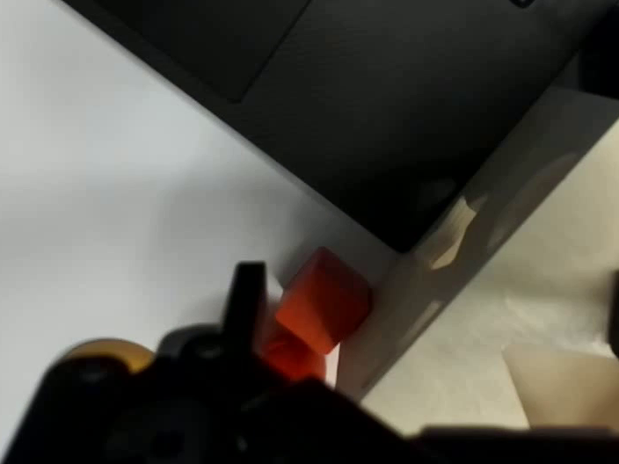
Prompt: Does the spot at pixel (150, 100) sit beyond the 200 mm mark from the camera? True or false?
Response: True

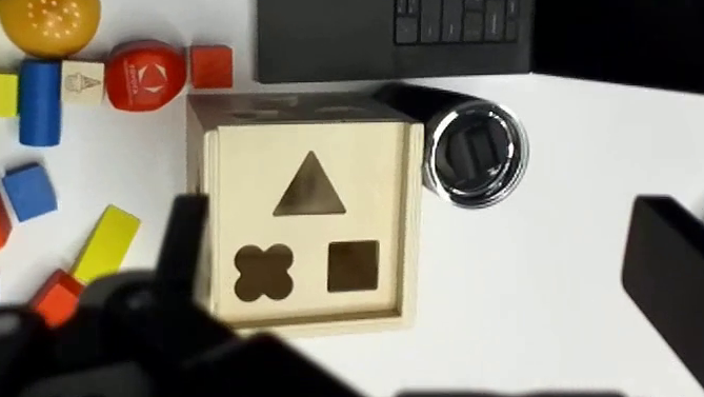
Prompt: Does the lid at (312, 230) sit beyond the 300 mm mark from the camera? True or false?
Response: True

